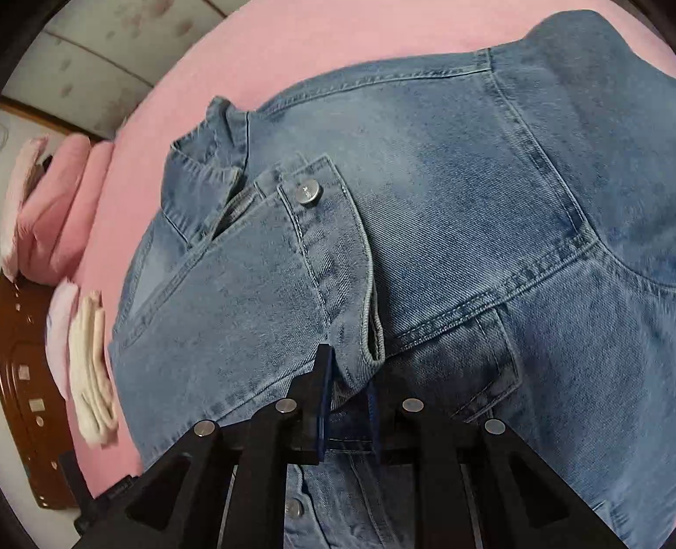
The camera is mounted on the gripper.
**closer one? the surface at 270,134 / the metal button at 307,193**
the metal button at 307,193

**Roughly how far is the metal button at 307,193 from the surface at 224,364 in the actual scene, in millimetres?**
approximately 123 millimetres

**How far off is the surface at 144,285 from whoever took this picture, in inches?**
approximately 9.3 inches

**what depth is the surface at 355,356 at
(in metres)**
approximately 0.113 metres

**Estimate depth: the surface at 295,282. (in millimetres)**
approximately 153 millimetres

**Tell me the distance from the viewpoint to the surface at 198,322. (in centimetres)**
approximately 18.1 centimetres

